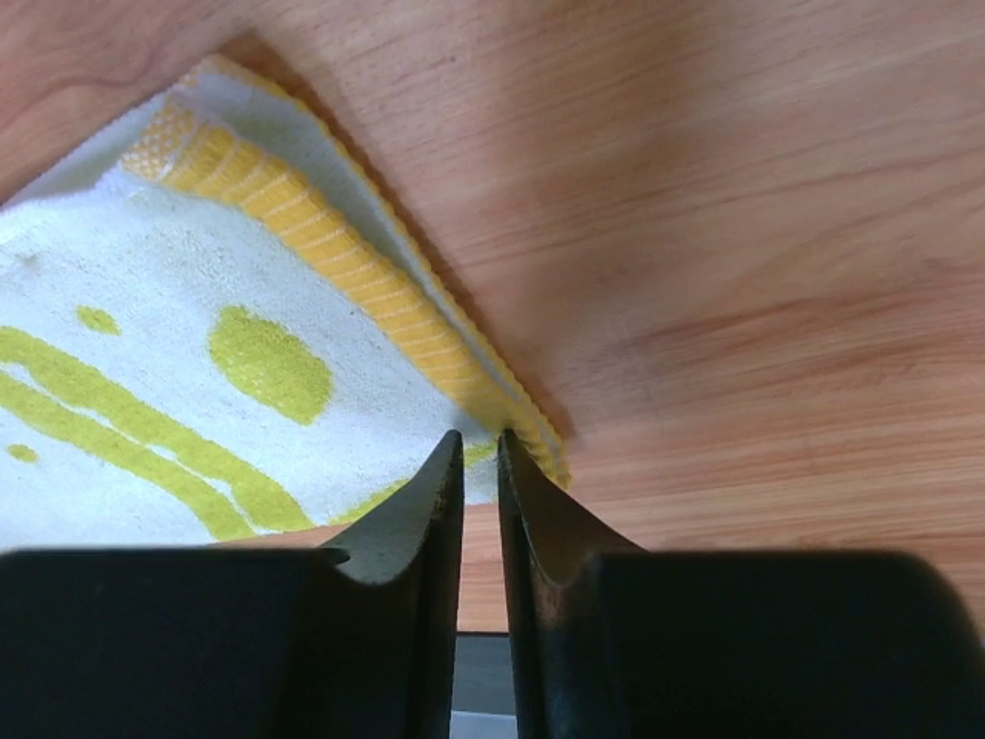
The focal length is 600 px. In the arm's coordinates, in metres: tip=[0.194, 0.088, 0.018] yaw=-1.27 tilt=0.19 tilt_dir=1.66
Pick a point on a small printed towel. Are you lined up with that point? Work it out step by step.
Small printed towel: pixel (237, 354)
Spot straight below the gripper: (483, 438)
Gap right in the image ≈ -0.061 m
Gap up in the image ≈ 0.021 m
Image right, in the arm's axes = (cos(yaw), sin(yaw)) = (cos(-1.27), sin(-1.27)) = (0.296, -0.955)
Image up, in the arm's axes = (-sin(yaw), cos(yaw)) = (0.955, 0.296)
Move = gap right · image right + gap up · image up = -0.061 · (0.296, -0.955) + 0.021 · (0.955, 0.296) = (0.002, 0.064) m
New position = tip + move = (0.194, 0.088) + (0.002, 0.064) = (0.196, 0.152) m
Distance to move = √(0.002² + 0.064²) = 0.064 m
Lined up (within 0.02 m)? 0.064 ≥ 0.02, so no
